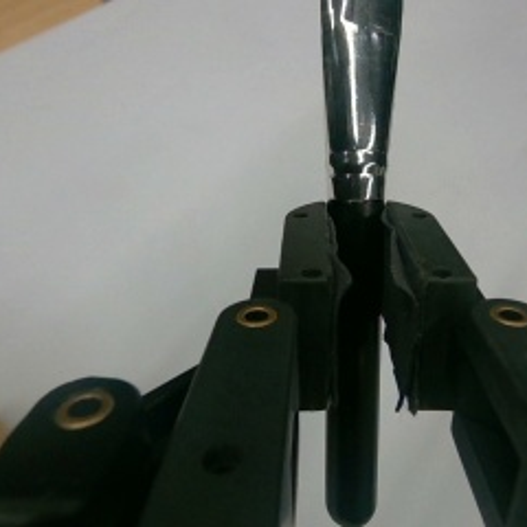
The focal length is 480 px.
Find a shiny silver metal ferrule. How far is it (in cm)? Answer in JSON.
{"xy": [363, 102], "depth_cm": 8.8}
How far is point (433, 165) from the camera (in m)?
0.286
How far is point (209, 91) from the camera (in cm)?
30.2
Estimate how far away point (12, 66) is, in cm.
29.6
